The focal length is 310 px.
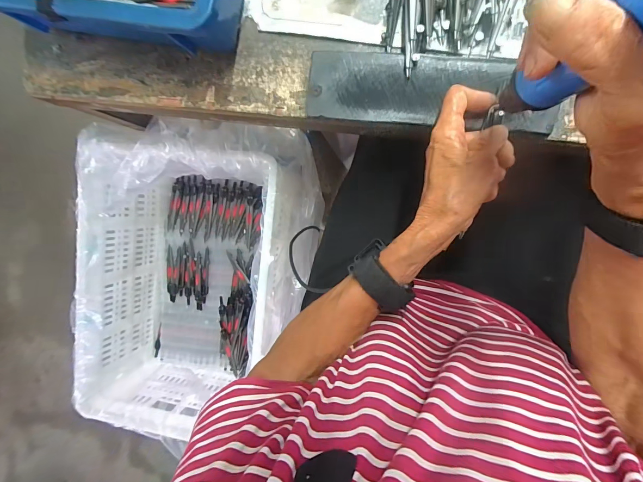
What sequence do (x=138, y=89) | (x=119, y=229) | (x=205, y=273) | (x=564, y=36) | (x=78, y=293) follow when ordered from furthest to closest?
(x=205, y=273)
(x=119, y=229)
(x=78, y=293)
(x=138, y=89)
(x=564, y=36)

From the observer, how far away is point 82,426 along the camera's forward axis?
3.703ft

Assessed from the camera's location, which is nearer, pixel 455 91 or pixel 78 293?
pixel 455 91

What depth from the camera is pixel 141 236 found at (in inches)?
25.22

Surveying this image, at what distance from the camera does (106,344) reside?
587 mm

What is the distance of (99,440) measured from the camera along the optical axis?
116.1cm

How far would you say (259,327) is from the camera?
485 mm

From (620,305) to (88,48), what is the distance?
529mm

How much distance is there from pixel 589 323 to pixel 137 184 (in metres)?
0.579

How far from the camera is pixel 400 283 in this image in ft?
0.848

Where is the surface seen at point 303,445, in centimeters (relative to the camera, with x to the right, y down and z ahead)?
(-1.1, 13.2, 20.0)

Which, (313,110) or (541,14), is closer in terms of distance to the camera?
(541,14)

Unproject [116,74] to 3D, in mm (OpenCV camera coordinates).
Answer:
(-221, -179, 335)

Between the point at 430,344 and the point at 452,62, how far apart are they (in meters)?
0.248

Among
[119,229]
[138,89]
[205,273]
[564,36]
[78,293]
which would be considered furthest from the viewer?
[205,273]

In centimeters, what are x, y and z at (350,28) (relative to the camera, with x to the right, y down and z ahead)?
(2.7, -20.0, 29.2)

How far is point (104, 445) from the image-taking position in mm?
1172

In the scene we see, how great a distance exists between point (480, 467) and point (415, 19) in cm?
32.8

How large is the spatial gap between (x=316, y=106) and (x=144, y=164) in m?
0.333

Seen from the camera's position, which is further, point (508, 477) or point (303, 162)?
point (303, 162)

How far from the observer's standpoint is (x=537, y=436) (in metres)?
0.189

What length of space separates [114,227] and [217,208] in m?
0.189

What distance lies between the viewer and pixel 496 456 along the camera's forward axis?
181mm
